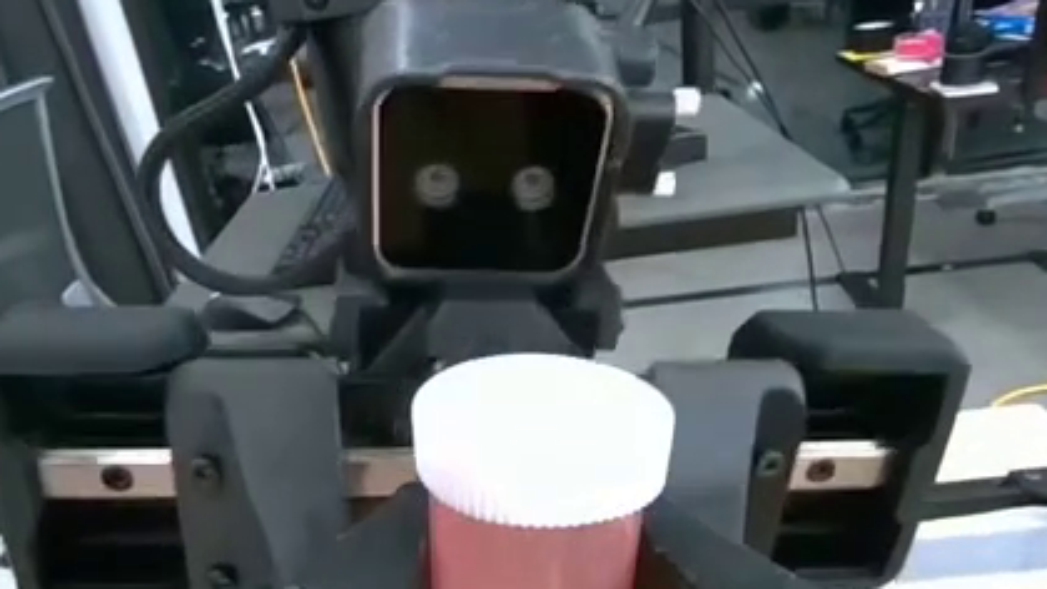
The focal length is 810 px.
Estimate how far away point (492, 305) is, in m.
0.15
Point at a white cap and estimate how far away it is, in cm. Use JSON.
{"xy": [544, 428], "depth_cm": 8.7}
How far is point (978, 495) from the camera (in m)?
0.54
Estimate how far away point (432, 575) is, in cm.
8.7
